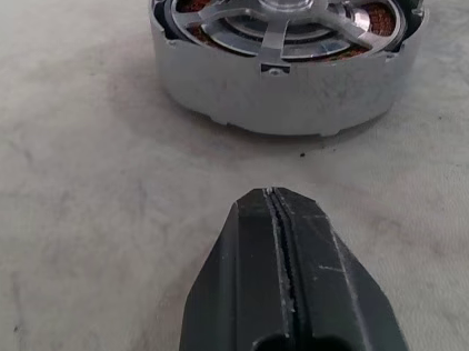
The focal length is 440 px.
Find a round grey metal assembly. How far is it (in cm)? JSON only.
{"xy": [301, 47], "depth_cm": 12.8}
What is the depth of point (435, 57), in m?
0.166
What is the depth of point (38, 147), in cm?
13.5
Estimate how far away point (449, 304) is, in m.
0.093
